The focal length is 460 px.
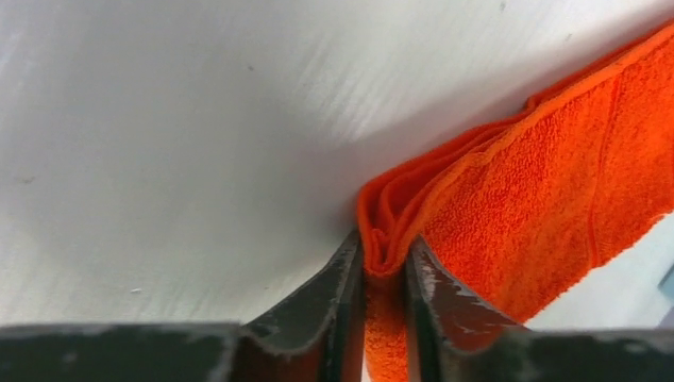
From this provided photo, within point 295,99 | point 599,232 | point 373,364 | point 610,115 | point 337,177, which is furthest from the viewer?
point 599,232

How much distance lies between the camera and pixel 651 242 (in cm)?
36.6

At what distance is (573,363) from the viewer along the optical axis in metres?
0.031

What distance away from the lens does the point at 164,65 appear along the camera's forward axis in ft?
0.311

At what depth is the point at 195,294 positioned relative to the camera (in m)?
0.128

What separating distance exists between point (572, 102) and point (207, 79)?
0.138 m

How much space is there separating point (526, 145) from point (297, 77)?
97 mm

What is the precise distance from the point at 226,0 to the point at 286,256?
0.241 ft

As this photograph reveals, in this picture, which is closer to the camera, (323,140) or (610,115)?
(323,140)

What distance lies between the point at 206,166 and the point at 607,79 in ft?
0.524

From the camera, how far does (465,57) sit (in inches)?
5.43

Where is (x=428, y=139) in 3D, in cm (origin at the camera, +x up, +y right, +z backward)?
(1.7, 3.0, -14.7)

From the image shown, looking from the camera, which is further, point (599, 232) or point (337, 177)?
point (599, 232)

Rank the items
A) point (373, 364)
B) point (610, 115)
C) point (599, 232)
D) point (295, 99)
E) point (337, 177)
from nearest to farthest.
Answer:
1. point (295, 99)
2. point (337, 177)
3. point (373, 364)
4. point (610, 115)
5. point (599, 232)

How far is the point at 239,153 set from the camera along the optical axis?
0.113 metres

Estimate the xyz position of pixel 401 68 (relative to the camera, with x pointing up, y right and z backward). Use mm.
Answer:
(34, 18, -127)

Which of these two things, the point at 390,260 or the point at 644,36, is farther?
the point at 644,36

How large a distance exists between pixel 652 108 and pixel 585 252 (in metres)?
0.077

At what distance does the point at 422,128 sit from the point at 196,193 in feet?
0.231

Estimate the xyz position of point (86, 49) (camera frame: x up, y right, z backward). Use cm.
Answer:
(2.5, -4.4, -8.6)

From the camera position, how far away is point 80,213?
0.331 ft

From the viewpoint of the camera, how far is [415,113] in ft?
0.454

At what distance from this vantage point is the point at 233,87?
104 mm
